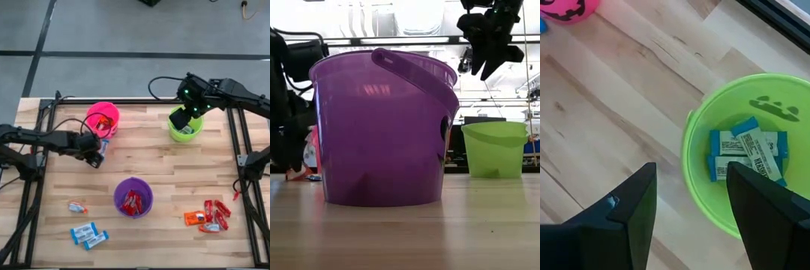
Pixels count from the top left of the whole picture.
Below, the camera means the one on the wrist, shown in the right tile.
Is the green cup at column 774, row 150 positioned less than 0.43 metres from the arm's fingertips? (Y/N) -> Y
